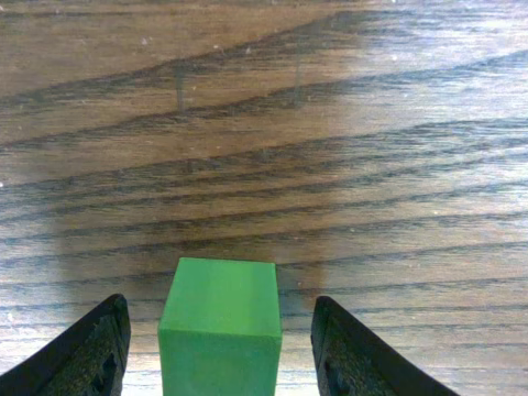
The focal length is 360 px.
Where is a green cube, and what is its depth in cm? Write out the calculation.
Position in the image: (219, 331)
Endpoints: (158, 327), (281, 327)
Size in the image = 281 − 158 = 123 px
Real size ≈ 2.6 cm
Distance from the camera = focal length × real size ÷ size in the image = 360 × 2.6 ÷ 123 = 7.6 cm
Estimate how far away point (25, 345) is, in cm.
11.7
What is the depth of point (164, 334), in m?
0.075
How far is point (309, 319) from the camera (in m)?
0.104
